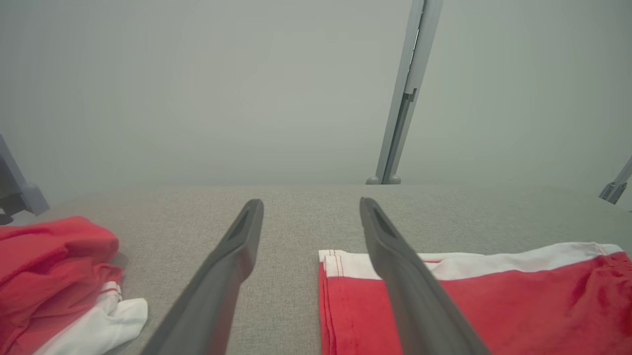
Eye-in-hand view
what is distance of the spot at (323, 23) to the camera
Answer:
53.0 cm
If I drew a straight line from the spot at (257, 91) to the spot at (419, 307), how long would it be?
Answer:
61.0 cm
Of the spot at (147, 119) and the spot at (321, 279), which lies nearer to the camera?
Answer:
the spot at (321, 279)
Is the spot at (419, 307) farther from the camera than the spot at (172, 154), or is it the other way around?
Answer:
the spot at (172, 154)
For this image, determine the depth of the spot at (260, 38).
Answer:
52.7 cm
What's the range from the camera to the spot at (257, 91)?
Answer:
58.2 cm
